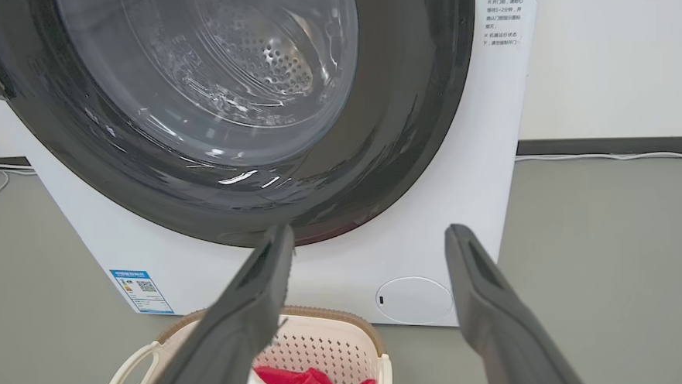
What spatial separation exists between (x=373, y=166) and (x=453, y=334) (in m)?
0.364

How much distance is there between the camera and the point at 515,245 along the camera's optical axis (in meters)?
0.771

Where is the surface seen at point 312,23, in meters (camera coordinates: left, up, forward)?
(0.029, 0.173, 0.401)

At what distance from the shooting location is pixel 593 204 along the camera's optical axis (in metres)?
0.844

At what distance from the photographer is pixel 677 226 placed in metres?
0.748

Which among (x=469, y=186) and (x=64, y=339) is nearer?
(x=469, y=186)

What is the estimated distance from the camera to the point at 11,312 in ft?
2.654

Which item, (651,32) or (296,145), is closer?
(296,145)

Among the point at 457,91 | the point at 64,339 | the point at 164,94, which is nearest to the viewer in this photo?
the point at 457,91

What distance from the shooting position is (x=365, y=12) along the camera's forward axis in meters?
0.340

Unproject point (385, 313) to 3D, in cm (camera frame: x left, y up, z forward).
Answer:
(-7.2, -19.7, 61.3)

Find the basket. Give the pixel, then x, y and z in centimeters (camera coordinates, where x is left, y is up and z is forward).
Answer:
(325, 350), at (2.2, -22.7, 54.4)

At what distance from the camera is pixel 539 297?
2.163ft

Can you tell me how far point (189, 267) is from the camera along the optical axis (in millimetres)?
622

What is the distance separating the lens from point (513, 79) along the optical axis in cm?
37.0

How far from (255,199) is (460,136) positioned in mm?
255

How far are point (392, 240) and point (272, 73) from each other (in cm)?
26.0

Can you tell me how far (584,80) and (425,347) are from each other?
72.8 cm
